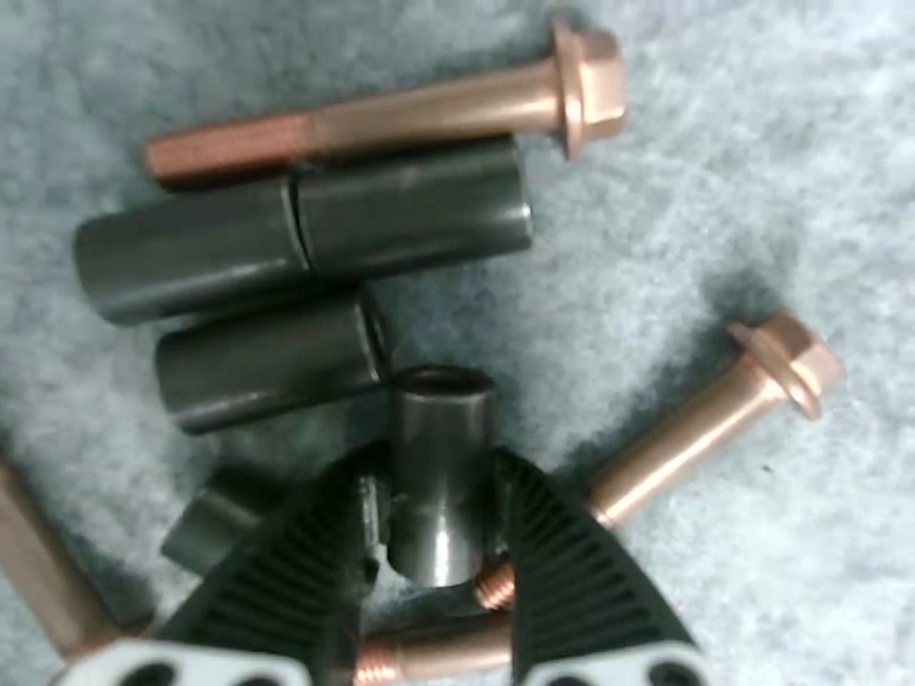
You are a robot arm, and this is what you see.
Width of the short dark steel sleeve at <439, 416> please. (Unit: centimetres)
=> About 1.6 cm.
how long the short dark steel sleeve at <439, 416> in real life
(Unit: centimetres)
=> About 3.5 cm.
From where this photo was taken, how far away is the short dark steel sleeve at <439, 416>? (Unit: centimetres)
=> About 9.8 cm.
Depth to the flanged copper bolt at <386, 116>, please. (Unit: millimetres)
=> About 94 mm.
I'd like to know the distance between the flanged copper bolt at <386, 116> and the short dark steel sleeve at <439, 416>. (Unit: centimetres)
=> About 4.5 cm.
